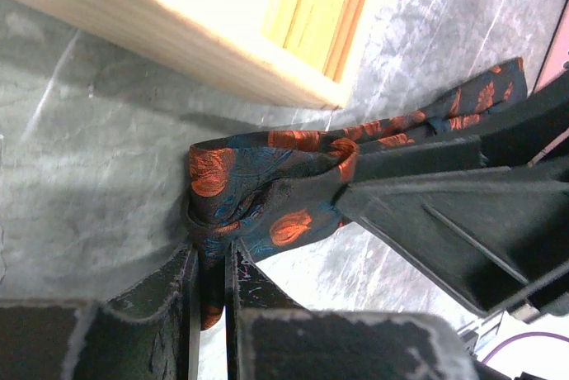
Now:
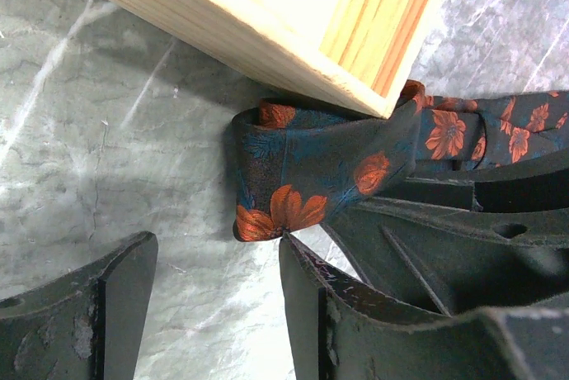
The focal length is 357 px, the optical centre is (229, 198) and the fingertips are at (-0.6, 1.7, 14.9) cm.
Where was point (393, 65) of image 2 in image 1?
[344, 45]
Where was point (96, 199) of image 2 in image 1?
[2, 233]
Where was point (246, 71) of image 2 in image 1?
[171, 63]
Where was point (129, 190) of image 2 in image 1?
[45, 216]
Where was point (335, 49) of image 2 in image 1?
[277, 34]
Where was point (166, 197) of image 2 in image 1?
[98, 219]
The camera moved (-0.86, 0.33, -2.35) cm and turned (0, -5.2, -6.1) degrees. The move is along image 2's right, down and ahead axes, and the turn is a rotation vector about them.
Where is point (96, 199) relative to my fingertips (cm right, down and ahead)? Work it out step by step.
In image 1: (2, 233)
Lens distortion: small
With the camera's turn undone = (2, 233) rotated by (0, 5.2, 6.1) degrees = (43, 210)
Disparity in x = 43 - 96 = -53 px
Pixels from centre = 43 - 229 = -186 px
Depth = (focal length × move right - pixels from centre × move ahead) / disparity = (357 × (-0.86) - (-186) × (-2.35)) / (-53) = (-307.02 - 437.1) / (-53) = -744.12 / (-53) = 14.0 cm
Right of the camera = (x - centre x) × depth / focal length = (96 - 229) × 14.0 / 357 = -5.2 cm
Down from the camera = (y - centre y) × depth / focal length = (199 - 198) × 14.0 / 357 = 0.0 cm
Offset = (right, down, depth) - fingertips = (-5.2, 0.0, 14.0) - (-0.6, 1.7, 14.9) = (-4.6, -1.7, -0.9) cm
Between the fingers? maybe
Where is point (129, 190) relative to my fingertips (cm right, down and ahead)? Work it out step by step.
In image 1: (45, 216)
Lens distortion: small
With the camera's turn undone = (45, 216) rotated by (0, 5.2, 6.1) degrees = (83, 198)
Disparity in x = 83 - 129 = -46 px
Pixels from centre = 83 - 229 = -146 px
Depth = (focal length × move right - pixels from centre × move ahead) / disparity = (357 × (-0.86) - (-146) × (-2.35)) / (-46) = (-307.02 - 343.1) / (-46) = -650.12 / (-46) = 14.1 cm
Right of the camera = (x - centre x) × depth / focal length = (129 - 229) × 14.1 / 357 = -3.9 cm
Down from the camera = (y - centre y) × depth / focal length = (190 - 198) × 14.1 / 357 = -0.3 cm
Offset = (right, down, depth) - fingertips = (-3.9, -0.3, 14.1) - (-0.6, 1.7, 14.9) = (-3.3, -2.0, -0.8) cm
Between the fingers? no
